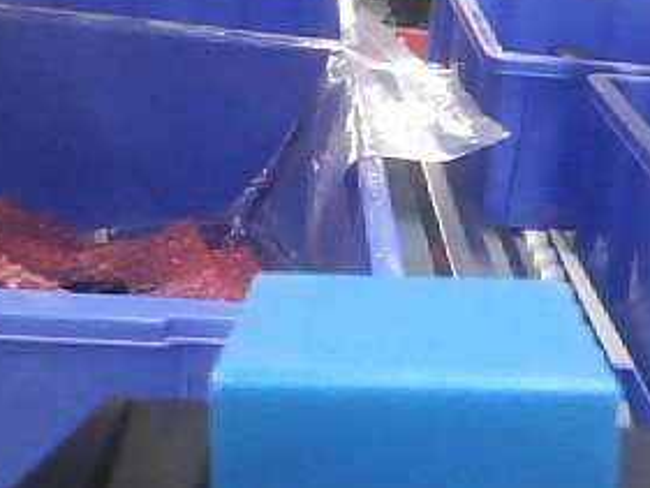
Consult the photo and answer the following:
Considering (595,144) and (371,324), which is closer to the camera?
(371,324)

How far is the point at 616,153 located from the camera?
3.099 ft

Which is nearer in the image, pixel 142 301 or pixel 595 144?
pixel 142 301

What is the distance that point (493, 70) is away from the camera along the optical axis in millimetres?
1006

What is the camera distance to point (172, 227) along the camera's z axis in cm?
97.5

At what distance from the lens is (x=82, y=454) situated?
104mm

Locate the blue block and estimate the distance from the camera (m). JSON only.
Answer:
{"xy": [415, 484], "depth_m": 0.092}

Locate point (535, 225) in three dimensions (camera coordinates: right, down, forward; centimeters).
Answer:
(19.8, -1.7, 106.6)

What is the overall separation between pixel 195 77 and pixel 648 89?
1.300 ft

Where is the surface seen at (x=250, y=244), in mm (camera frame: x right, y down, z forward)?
(-61, 0, 952)

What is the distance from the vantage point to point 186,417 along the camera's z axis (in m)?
0.108

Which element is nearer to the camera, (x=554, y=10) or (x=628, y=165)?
(x=628, y=165)

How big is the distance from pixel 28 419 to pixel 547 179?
2.020 feet

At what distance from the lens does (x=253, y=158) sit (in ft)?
3.226

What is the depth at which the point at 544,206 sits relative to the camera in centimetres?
106.0

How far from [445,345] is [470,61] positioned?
1025 mm

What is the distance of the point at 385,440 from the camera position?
9.0cm
